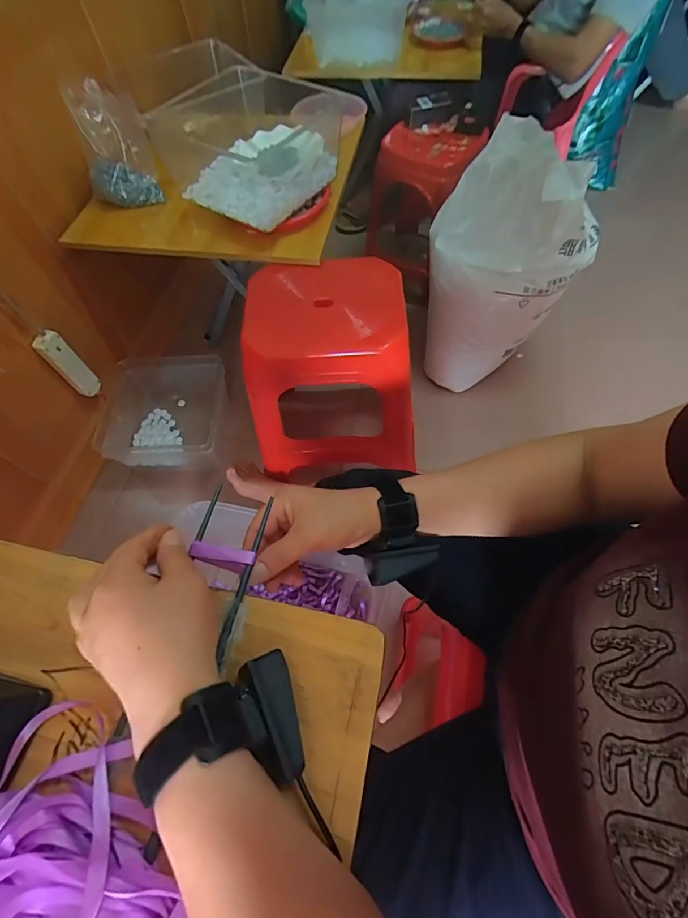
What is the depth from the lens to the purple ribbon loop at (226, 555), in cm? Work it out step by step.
Edges: (188, 551), (254, 564)
Real size parallel to the image plane ≈ 5.3 cm
Size in pixels = √((254 - 188)² + (564 - 551)²) = 67 px
Focal length ≈ 420 px
Depth = focal length × real size / size in pixels = 420 × 5.3 / 67 = 33.2 cm
